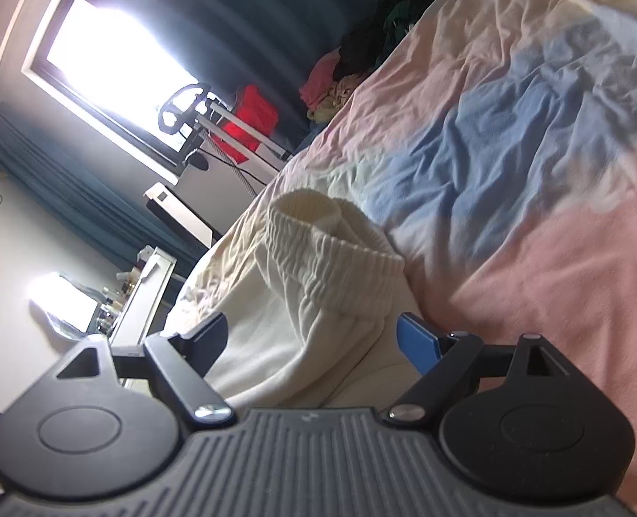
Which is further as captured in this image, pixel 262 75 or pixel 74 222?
pixel 74 222

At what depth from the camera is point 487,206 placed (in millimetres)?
243

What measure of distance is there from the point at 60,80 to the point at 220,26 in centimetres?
120.8

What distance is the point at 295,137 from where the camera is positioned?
1.530 metres

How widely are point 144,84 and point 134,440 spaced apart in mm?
2087

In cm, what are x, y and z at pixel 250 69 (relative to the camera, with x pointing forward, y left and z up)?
(140.7, 32.7, 91.4)

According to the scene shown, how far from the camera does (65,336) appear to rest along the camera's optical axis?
4.602 feet

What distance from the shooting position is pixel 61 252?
172.7cm

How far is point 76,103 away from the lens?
1.523m

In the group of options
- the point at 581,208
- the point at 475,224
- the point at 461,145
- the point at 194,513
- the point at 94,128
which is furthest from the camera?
the point at 94,128

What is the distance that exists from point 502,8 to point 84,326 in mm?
2225

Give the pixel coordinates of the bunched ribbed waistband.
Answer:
[332, 252]

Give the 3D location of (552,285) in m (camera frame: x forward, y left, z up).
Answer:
(0.162, -0.140, -0.018)

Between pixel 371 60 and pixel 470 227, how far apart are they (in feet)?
3.700

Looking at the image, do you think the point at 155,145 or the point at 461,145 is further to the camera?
the point at 155,145

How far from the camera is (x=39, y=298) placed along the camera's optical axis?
1.424m

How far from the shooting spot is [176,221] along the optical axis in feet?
3.824

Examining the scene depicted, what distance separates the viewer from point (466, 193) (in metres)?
0.270
